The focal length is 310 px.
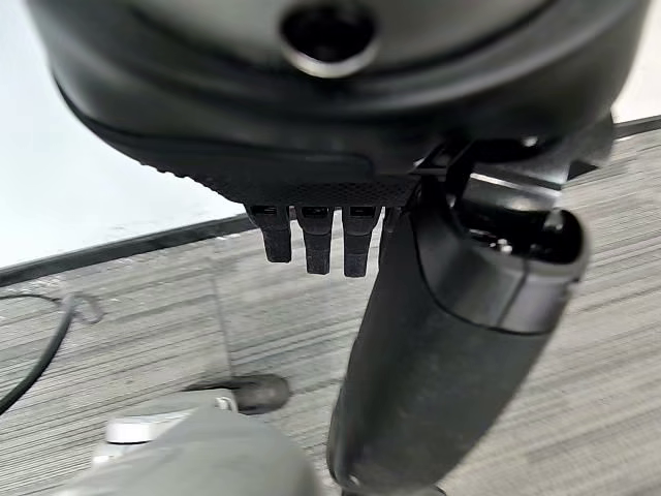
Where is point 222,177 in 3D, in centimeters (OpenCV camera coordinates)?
(-2.6, -1.7, 6.6)

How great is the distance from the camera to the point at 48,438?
509mm

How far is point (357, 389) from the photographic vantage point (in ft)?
0.255

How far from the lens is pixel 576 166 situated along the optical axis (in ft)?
0.187

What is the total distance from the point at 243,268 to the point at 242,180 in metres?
0.512

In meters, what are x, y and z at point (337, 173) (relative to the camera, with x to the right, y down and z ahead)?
(-0.002, -0.017, 0.061)

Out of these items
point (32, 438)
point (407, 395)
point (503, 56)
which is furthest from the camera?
point (32, 438)

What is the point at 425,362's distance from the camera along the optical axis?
0.203 feet

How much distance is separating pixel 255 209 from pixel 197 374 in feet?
1.646

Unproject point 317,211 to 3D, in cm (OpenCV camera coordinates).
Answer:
(-1.1, -1.9, 12.6)

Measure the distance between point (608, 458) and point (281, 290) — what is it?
0.623m

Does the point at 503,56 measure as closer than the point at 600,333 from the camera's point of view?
Yes

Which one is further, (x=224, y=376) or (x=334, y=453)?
(x=224, y=376)

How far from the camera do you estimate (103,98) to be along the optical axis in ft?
0.156

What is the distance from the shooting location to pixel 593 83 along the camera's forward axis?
0.044 meters

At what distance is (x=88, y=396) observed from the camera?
51.8 cm

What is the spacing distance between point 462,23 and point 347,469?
0.104 meters

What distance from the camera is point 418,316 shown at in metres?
0.060

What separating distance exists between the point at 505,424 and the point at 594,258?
341mm

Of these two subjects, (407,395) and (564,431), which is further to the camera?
(564,431)

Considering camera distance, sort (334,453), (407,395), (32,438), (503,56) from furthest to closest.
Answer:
(32,438) > (334,453) > (407,395) > (503,56)

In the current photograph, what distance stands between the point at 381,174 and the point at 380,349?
3.8cm

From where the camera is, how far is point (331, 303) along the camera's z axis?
0.543m
